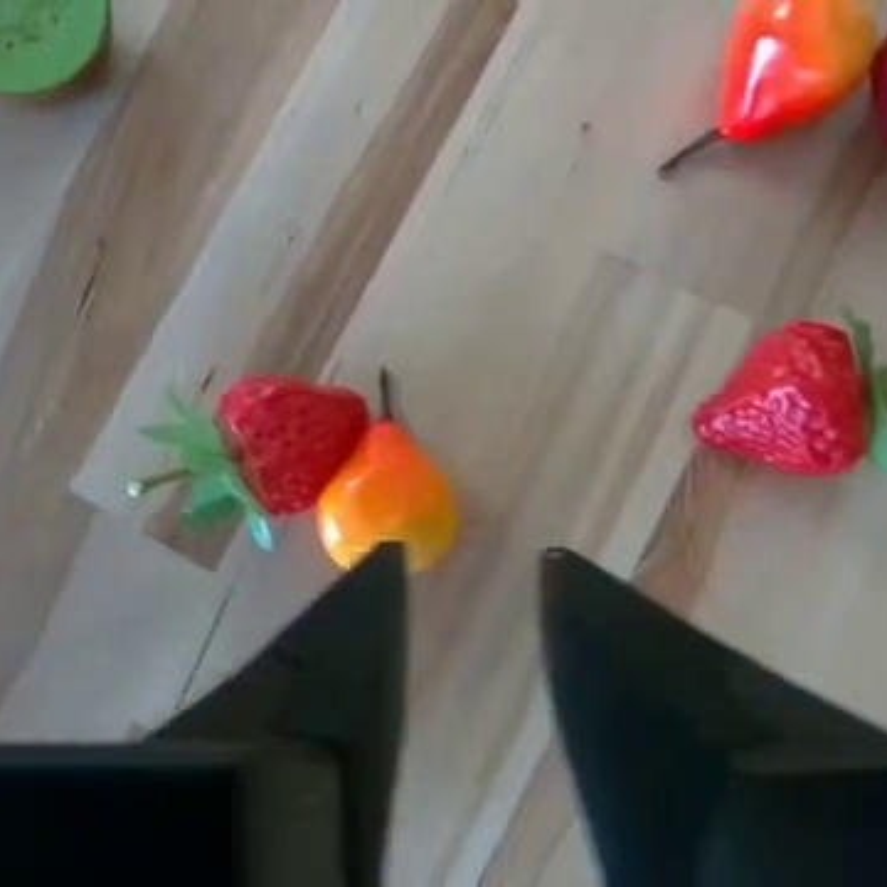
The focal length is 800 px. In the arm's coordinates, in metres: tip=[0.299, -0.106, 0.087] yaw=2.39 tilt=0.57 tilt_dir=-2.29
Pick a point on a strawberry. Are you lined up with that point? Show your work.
Strawberry: pixel (279, 442)
Where the gripper would land: (447, 606)
Gap right in the image ≈ -0.036 m
Gap up in the image ≈ 0.034 m
Image right, in the arm's axes = (cos(yaw), sin(yaw)) = (cos(2.39), sin(2.39)) = (-0.731, 0.683)
Image up, in the arm's axes = (-sin(yaw), cos(yaw)) = (-0.683, -0.731)
Move = gap right × image right + gap up × image up = -0.036 × (-0.731, 0.683) + 0.034 × (-0.683, -0.731) = (0.003, -0.049) m
New position = tip + move = (0.299, -0.106) + (0.003, -0.049) = (0.302, -0.155) m
Length of the move = √(0.003² + (-0.049)²) = 0.049 m
Lined up (within 0.02 m)? 0.049 ≥ 0.02, so no
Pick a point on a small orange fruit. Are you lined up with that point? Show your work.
Small orange fruit: pixel (388, 503)
Where the gripper would land: (447, 606)
Gap right in the image ≈ -0.012 m
Gap up in the image ≈ 0.020 m
Image right, in the arm's axes = (cos(yaw), sin(yaw)) = (cos(2.39), sin(2.39)) = (-0.731, 0.683)
Image up, in the arm's axes = (-sin(yaw), cos(yaw)) = (-0.683, -0.731)
Move = gap right × image right + gap up × image up = -0.012 × (-0.731, 0.683) + 0.020 × (-0.683, -0.731) = (-0.005, -0.023) m
New position = tip + move = (0.299, -0.106) + (-0.005, -0.023) = (0.294, -0.129) m
Length of the move = √((-0.005)² + (-0.023)²) = 0.024 m
Lined up (within 0.02 m)? 0.024 ≥ 0.02, so no
